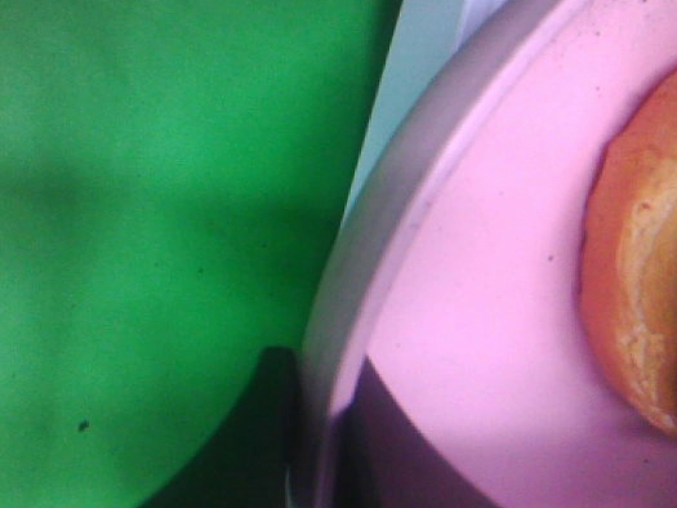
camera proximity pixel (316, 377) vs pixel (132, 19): pixel (316, 377)
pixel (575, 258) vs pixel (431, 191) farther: pixel (575, 258)
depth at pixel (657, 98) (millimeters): 136
